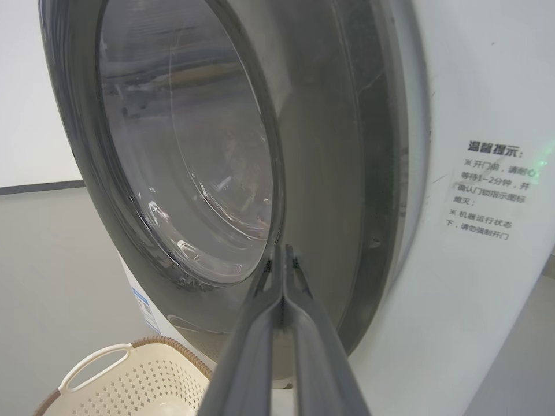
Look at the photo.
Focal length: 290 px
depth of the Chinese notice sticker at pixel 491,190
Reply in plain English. The estimated depth of the Chinese notice sticker at pixel 491,190 from the camera is 0.105 m.
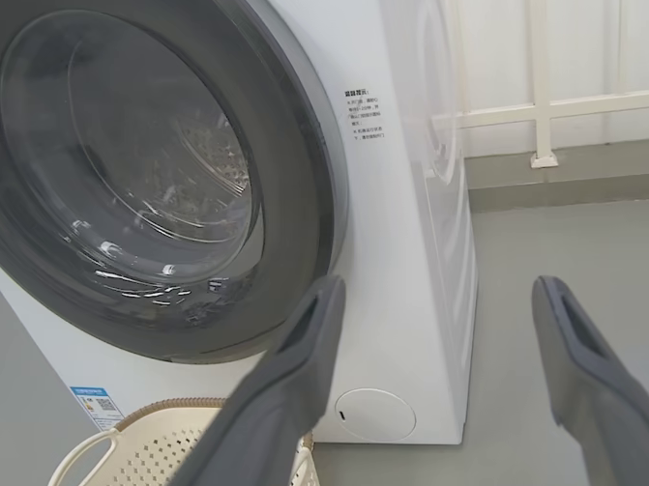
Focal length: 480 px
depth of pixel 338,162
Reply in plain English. The estimated depth of pixel 338,162 from the camera is 0.403 m.
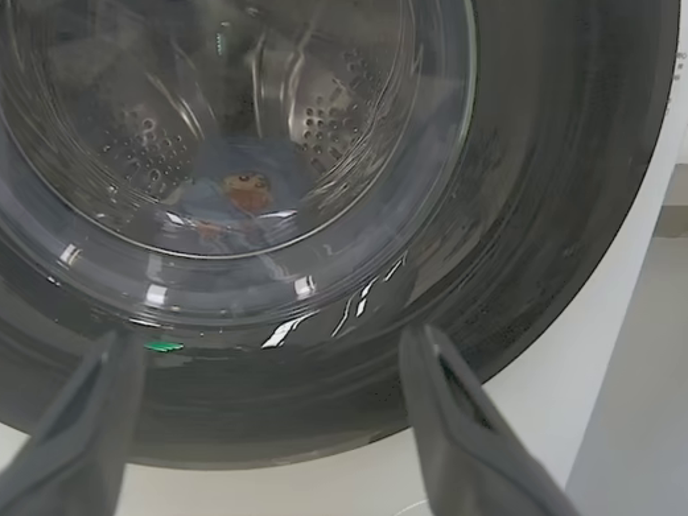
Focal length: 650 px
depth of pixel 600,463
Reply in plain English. The estimated depth of pixel 600,463 from the camera is 0.711 m.
